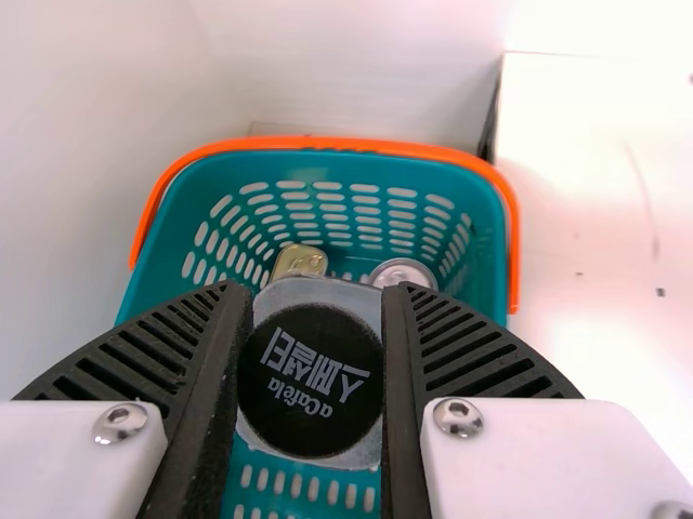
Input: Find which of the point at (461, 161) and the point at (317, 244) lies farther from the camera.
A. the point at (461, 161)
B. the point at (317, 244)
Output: B
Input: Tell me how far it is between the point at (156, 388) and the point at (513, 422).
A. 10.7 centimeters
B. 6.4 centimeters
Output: B
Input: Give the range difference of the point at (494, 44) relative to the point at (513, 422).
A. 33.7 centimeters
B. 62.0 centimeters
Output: A
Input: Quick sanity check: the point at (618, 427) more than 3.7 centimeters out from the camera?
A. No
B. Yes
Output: B
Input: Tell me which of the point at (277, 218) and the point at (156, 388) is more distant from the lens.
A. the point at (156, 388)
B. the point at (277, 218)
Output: B
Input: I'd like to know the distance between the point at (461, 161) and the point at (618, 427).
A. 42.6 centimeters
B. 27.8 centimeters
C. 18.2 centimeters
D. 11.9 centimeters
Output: B
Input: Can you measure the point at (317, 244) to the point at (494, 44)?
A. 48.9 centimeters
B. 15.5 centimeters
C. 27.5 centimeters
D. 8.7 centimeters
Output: C
